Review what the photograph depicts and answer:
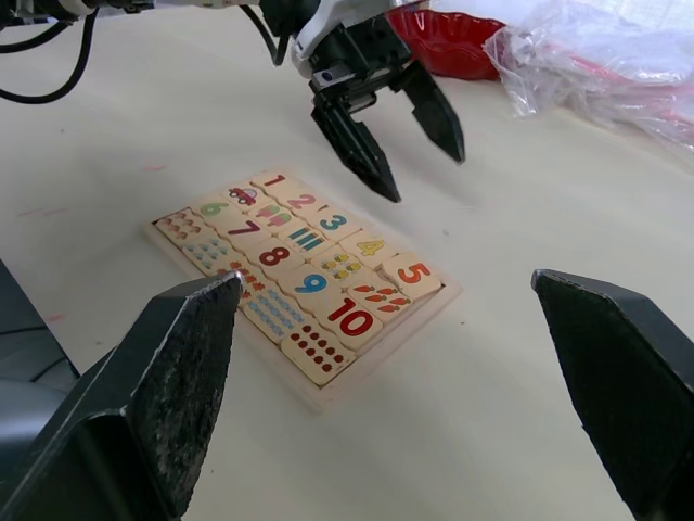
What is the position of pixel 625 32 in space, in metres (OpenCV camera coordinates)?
(0.330, -0.267, 0.491)

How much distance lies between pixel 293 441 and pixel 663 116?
0.498 meters

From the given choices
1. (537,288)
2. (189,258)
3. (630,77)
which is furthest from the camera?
(630,77)

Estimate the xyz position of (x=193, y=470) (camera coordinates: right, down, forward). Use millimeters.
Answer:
(-26, 37, 72)

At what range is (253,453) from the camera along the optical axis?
0.196 m

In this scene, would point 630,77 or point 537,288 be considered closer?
point 537,288

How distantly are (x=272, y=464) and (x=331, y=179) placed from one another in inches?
9.54

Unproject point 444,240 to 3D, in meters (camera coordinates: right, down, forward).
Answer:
(0.073, -0.013, 0.319)

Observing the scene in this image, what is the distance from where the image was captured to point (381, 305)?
26.4 cm

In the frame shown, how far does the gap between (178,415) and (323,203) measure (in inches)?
11.01

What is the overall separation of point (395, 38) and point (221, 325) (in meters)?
0.241

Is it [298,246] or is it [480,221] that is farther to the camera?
[480,221]

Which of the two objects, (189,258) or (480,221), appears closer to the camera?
(189,258)

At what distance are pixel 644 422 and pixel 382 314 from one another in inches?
7.71

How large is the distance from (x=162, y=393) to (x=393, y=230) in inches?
10.69

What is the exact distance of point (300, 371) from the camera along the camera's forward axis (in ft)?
0.750

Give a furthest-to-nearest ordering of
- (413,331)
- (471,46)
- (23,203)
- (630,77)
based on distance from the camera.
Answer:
(471,46) → (630,77) → (23,203) → (413,331)

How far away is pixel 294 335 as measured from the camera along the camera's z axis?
0.244m

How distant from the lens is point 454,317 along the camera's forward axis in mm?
264

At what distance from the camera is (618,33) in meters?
0.489

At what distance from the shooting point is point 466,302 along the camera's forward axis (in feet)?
0.901

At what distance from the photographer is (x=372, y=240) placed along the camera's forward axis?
310 millimetres

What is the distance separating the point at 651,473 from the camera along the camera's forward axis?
0.064 m
